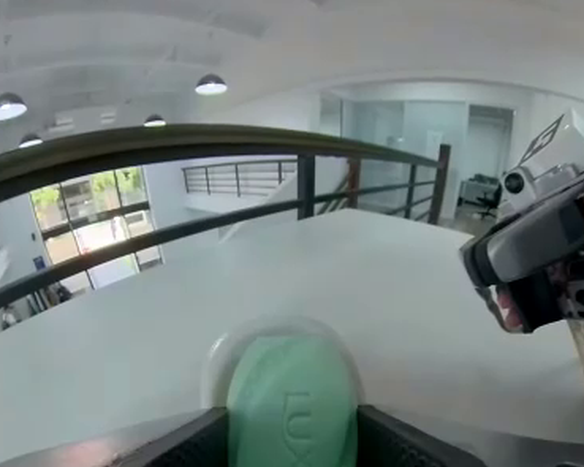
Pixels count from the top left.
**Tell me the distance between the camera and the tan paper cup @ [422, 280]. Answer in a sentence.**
I can't tell, because I don't see any tan paper cup.

